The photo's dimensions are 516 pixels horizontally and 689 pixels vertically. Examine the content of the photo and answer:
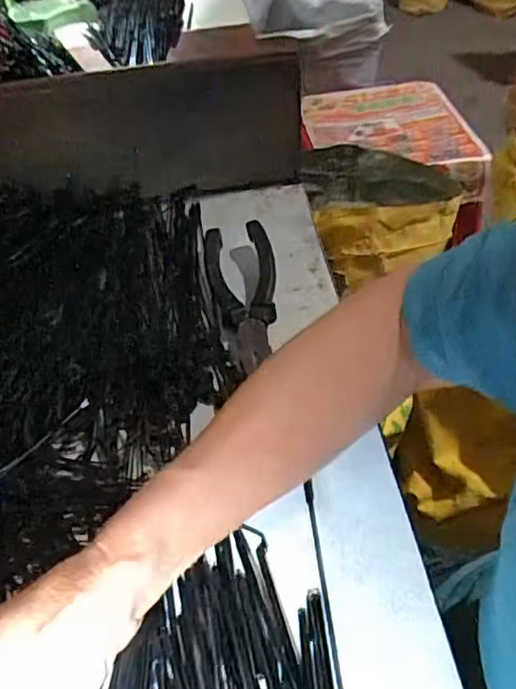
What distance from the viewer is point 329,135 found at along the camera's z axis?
1125 mm

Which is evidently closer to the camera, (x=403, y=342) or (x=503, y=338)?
(x=503, y=338)

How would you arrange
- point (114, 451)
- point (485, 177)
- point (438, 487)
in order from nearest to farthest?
1. point (114, 451)
2. point (438, 487)
3. point (485, 177)

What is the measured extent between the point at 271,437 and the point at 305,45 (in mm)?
1248

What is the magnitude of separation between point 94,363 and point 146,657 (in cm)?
19.6

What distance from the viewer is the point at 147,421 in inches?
15.42

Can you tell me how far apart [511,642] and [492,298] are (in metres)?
0.149

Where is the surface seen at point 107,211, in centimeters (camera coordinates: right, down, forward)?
(-13.1, -11.6, 52.9)

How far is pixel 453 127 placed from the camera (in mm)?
1103

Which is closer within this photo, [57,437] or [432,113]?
[57,437]

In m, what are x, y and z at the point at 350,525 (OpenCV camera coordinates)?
(0.052, 0.102, 0.339)

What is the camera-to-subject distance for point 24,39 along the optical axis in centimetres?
71.6

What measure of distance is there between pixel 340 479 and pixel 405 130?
0.952 meters

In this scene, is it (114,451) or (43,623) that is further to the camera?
(114,451)

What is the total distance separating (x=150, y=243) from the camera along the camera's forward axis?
1.674 feet

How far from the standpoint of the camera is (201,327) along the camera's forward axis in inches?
17.53

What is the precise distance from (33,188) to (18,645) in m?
0.404

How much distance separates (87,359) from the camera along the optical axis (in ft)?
1.369

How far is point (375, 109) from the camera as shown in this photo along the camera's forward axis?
118.1cm

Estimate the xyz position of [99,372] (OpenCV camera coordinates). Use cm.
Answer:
(-10.8, 1.9, 41.0)

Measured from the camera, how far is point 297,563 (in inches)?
12.88

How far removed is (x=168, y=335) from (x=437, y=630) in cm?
25.6

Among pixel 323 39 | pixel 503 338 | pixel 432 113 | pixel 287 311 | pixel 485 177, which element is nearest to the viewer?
pixel 503 338
